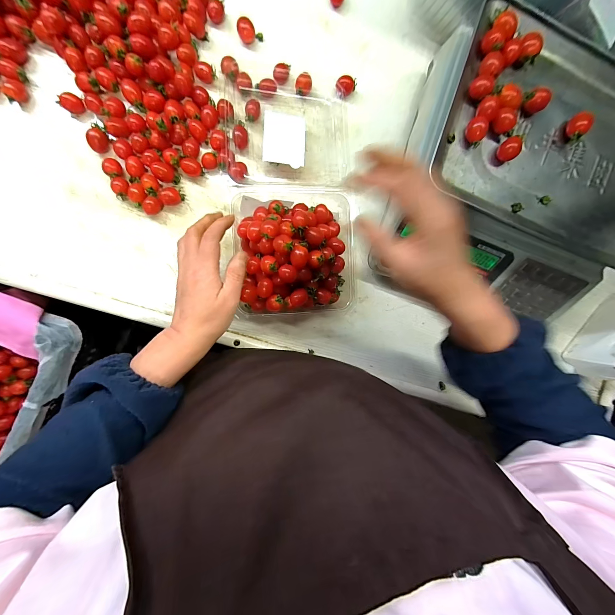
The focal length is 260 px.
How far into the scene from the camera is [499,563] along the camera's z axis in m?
0.144

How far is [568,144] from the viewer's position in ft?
1.083

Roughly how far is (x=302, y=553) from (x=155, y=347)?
0.234 metres

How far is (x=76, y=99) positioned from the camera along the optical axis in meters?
0.355

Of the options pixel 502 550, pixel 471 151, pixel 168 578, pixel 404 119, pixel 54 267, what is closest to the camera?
pixel 168 578

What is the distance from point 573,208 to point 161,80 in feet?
1.868

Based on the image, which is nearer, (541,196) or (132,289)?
(541,196)

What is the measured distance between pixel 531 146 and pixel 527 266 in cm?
15.7

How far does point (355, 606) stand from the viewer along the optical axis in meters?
0.118

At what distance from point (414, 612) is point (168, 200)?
1.552ft

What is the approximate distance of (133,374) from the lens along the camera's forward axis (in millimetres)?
268

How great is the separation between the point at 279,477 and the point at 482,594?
12.1 cm

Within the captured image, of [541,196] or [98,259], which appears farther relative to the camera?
[98,259]

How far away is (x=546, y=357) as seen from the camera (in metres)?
0.263

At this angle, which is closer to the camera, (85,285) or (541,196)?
(541,196)

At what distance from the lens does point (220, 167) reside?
391 mm

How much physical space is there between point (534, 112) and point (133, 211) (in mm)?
533

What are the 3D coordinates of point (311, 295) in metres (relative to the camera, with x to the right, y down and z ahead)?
(0.006, -0.017, 0.379)

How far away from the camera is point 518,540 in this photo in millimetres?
162

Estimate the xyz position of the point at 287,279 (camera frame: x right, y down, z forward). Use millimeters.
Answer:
(-26, -36, 345)

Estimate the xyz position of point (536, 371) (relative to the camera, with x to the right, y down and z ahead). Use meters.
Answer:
(0.222, 0.062, 0.256)

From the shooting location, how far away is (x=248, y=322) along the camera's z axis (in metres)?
0.409

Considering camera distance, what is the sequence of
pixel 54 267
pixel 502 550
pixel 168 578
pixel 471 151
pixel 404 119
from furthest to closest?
pixel 404 119, pixel 54 267, pixel 471 151, pixel 502 550, pixel 168 578
